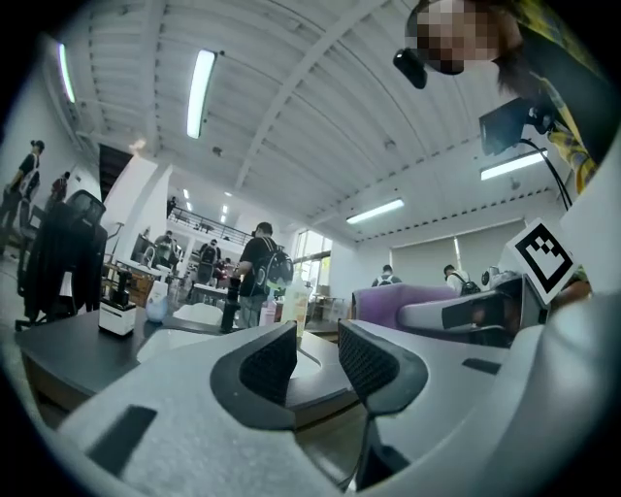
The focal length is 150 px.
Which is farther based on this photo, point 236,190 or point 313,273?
point 313,273

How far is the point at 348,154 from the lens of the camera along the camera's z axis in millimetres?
1906

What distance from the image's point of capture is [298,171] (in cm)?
233.0

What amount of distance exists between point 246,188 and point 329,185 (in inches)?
67.00

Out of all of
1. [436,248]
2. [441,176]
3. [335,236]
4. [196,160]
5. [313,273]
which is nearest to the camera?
[441,176]

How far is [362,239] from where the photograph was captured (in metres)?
4.562

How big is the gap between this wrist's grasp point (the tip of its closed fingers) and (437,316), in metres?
0.111

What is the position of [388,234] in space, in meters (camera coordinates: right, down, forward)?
(2.089, -0.426, 3.979)

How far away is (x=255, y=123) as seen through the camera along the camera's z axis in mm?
1545

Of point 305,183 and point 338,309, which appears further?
point 338,309

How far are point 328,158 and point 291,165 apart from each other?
624 millimetres

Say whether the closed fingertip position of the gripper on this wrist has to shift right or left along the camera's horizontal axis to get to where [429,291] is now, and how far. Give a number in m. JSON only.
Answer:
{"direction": "right", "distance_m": 0.123}

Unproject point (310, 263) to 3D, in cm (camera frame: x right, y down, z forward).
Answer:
(-21.3, 51.5, 521.1)

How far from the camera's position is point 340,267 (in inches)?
195.32

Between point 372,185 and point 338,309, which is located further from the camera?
point 338,309

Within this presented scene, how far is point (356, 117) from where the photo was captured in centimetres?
136.7

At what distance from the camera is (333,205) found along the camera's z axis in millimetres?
3117

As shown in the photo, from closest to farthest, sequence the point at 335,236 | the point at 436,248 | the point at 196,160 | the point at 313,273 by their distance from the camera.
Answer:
the point at 196,160, the point at 436,248, the point at 335,236, the point at 313,273

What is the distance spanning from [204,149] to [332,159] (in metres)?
2.219

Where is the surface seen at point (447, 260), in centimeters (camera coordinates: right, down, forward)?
(305.1, 26.6, 273.4)

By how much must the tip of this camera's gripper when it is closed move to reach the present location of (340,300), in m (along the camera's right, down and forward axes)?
(0.727, 1.516, 4.216)

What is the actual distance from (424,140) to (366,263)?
11.328ft

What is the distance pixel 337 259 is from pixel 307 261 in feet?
3.498

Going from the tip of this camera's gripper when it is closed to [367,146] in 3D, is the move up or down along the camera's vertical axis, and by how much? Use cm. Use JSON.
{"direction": "up", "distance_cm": 146.5}

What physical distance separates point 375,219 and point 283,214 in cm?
221.0

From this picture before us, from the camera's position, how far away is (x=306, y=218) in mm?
3631

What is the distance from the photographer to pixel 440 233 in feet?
9.540
